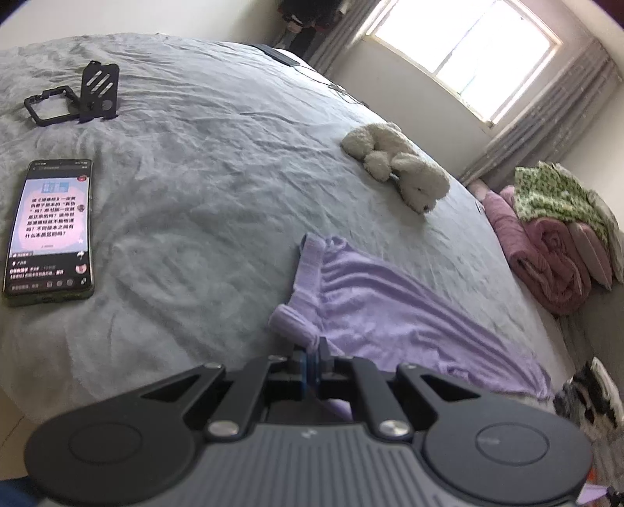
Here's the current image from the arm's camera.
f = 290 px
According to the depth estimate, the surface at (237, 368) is 0.7 feet from the camera.
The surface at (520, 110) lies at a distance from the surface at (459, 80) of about 2.0 feet.
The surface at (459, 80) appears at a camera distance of 6.3 feet.
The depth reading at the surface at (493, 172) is 6.7 feet.
